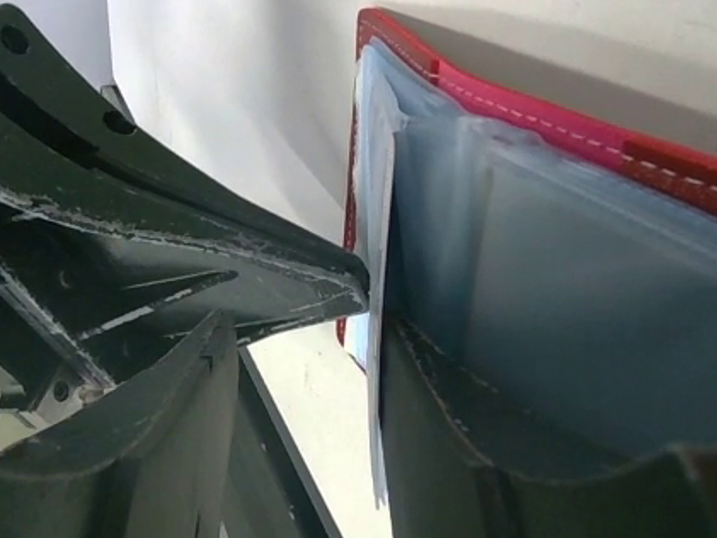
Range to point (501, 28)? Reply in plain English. Close to 0.127 meters.
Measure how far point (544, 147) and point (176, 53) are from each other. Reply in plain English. Around 0.307 meters.
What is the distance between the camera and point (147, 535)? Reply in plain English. Estimated at 0.067 meters.
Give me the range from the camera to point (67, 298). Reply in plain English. 0.173 meters, roughly.
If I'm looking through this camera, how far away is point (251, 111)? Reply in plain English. Depth: 0.266 meters.
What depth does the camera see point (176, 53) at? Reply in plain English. Point (176, 53) sits about 0.368 meters away.
